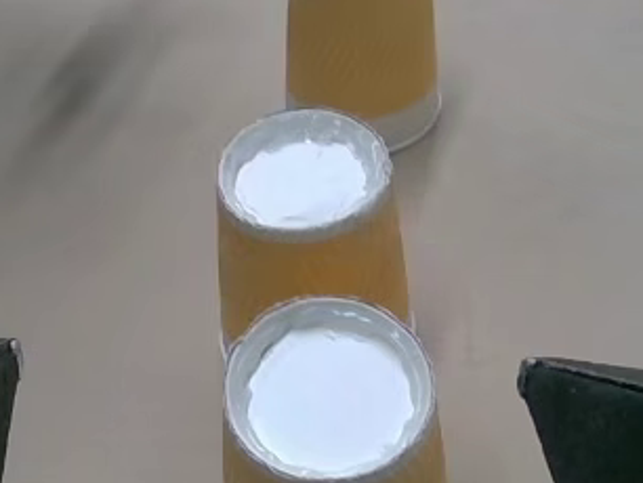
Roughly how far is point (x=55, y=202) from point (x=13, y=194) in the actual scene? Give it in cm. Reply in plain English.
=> The 3D distance between point (x=55, y=202) and point (x=13, y=194) comes to 2.2 cm.
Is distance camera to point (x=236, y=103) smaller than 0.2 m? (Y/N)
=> N
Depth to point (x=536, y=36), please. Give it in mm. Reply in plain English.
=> The distance from the camera to point (x=536, y=36) is 425 mm.
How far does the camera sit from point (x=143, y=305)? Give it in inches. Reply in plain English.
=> The estimated depth of point (x=143, y=305) from the camera is 12.7 in.
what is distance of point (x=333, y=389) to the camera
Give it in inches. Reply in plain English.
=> From where the picture was taken, point (x=333, y=389) is about 8.0 in away.
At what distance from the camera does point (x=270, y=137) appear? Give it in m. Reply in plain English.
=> Along the camera's viewing axis, point (x=270, y=137) is 0.261 m out.
